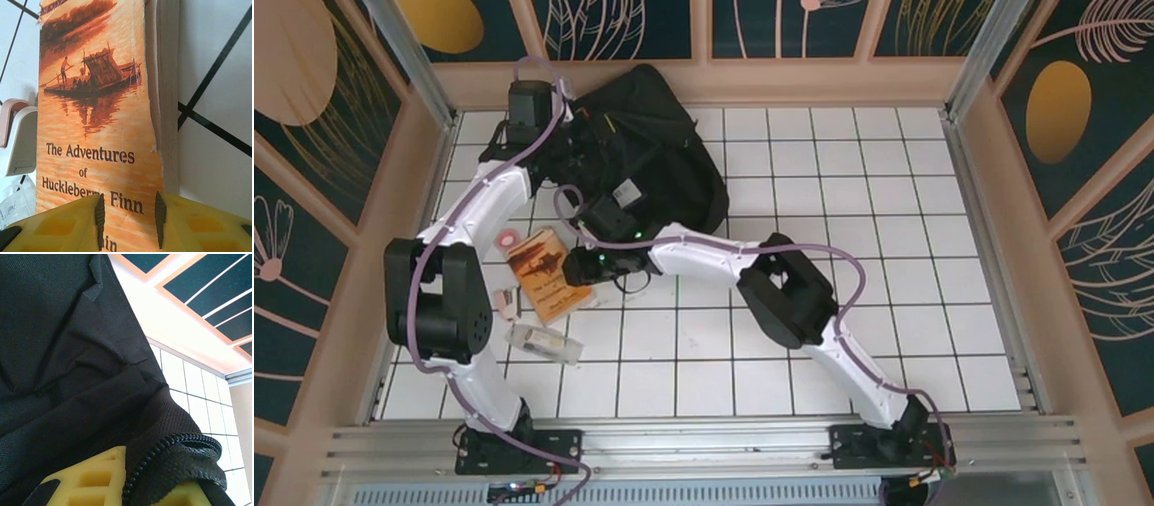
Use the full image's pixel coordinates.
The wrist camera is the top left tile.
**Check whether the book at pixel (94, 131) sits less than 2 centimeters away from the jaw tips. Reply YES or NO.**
NO

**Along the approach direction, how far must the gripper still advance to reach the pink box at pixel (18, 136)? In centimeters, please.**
7.4

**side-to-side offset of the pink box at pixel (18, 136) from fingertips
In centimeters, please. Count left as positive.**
8.7

